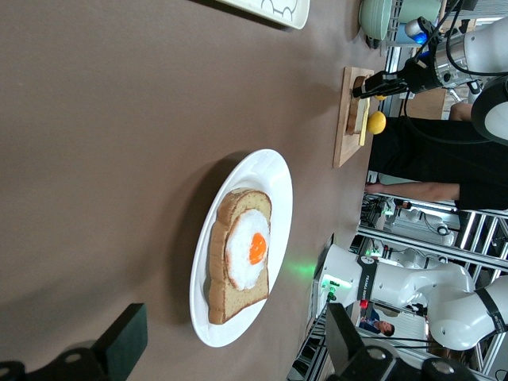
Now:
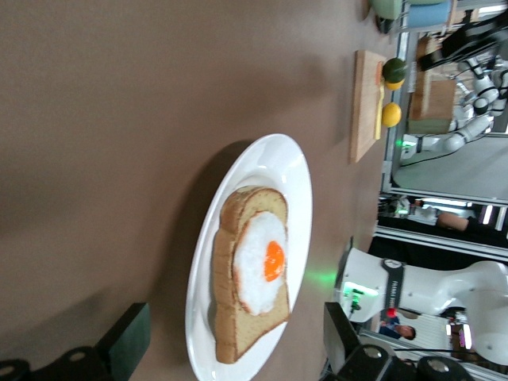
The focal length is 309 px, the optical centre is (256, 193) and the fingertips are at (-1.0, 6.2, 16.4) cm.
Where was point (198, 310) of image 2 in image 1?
[198, 282]
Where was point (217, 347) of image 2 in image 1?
[210, 312]
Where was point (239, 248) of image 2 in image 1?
[230, 237]
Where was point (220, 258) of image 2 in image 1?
[215, 244]
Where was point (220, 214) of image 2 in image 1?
[217, 210]
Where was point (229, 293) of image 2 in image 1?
[221, 271]
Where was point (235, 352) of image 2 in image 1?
[223, 316]
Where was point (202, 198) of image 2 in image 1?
[204, 196]
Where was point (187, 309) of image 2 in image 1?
[191, 280]
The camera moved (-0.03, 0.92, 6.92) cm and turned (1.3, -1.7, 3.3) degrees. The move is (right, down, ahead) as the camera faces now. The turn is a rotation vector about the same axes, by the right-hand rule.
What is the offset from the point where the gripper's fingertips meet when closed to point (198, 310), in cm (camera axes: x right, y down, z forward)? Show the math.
Same point in image 1: (198, 282)
Lens distortion: small
Without the rotation = (198, 282) rotated by (-1.3, 1.7, -3.3) degrees = (212, 292)
Shift in y = 292 - 310 = -18 px
Pixels from centre = 292 - 193 = 99 px
Depth = (focal length * move down - pixels from centre * move ahead) / shift = (309 * 0.92 - 99 * 6.92) / (-18) = (284.28 - 685.08) / (-18) = -400.8 / (-18) = 22.3 cm
Right of the camera = (x - centre x) * depth / focal length = (198 - 256) * 22.3 / 309 = -4.2 cm
Down from the camera = (y - centre y) * depth / focal length = (310 - 193) * 22.3 / 309 = 8.4 cm
From the fingertips = (right, down, depth) - fingertips = (-4.2, 8.4, 22.3) - (-1.0, 6.2, 16.4) = (-3.2, 2.2, 5.9) cm
Between the fingers? no
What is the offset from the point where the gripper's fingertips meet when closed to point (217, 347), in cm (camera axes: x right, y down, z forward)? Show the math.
Same point in image 1: (210, 312)
Lens distortion: small
Without the rotation = (210, 312) rotated by (-1.3, 1.7, -3.3) degrees = (226, 322)
Shift in y = 322 - 347 = -25 px
Pixels from centre = 322 - 193 = 129 px
Depth = (focal length * move down - pixels from centre * move ahead) / shift = (309 * 0.92 - 129 * 6.92) / (-25) = (284.28 - 892.68) / (-25) = -608.4 / (-25) = 24.3 cm
Right of the camera = (x - centre x) * depth / focal length = (217 - 256) * 24.3 / 309 = -3.1 cm
Down from the camera = (y - centre y) * depth / focal length = (347 - 193) * 24.3 / 309 = 12.1 cm
From the fingertips = (right, down, depth) - fingertips = (-3.1, 12.1, 24.3) - (-1.0, 6.2, 16.4) = (-2.1, 5.9, 7.9) cm
Between the fingers? no
